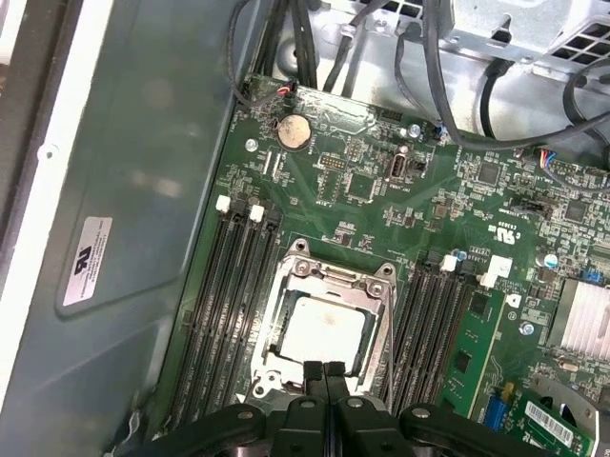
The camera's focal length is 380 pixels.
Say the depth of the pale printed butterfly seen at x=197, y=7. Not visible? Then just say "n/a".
n/a
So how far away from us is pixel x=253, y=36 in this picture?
9.1 inches
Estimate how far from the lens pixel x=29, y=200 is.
3.4 inches
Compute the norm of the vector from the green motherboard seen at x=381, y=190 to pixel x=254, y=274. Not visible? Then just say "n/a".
3.7 inches
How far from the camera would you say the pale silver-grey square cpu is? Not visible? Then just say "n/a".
8.9 inches
